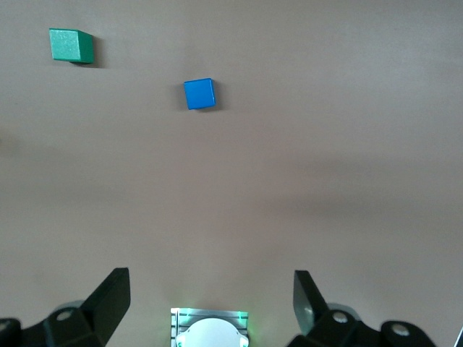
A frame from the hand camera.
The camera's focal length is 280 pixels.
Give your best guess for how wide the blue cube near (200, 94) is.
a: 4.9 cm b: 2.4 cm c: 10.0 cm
a
